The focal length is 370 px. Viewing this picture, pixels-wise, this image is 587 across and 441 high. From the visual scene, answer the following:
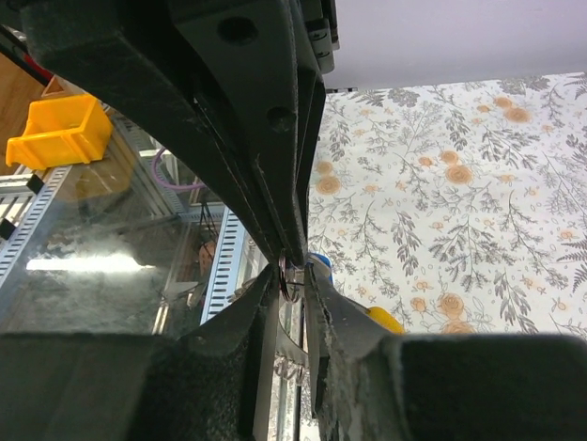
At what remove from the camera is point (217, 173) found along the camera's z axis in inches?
4.72

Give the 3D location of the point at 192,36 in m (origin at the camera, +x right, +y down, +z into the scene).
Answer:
(-0.021, -0.037, 0.074)

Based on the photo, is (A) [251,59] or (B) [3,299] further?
(B) [3,299]

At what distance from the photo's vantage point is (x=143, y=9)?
0.254ft

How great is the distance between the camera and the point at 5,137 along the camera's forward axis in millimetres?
1860

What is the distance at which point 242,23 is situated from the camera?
0.074 metres

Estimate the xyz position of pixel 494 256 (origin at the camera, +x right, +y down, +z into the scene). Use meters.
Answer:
(0.261, 0.046, 0.474)

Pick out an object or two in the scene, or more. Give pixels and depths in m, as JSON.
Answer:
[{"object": "yellow plastic bin", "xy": [61, 135], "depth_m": 0.646}]

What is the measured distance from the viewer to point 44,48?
72 millimetres

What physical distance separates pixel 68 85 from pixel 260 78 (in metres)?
0.803

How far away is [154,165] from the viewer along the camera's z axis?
681 millimetres

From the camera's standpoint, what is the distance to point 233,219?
0.575 metres

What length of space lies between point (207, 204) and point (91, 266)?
19.9 centimetres

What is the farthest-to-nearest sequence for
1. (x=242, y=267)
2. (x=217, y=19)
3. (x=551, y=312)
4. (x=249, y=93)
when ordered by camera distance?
(x=242, y=267) > (x=551, y=312) > (x=249, y=93) > (x=217, y=19)

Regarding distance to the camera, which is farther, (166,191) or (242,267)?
(166,191)

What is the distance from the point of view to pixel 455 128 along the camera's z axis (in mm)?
630

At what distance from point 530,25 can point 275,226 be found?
31.16 inches

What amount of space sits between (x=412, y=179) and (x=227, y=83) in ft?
1.727
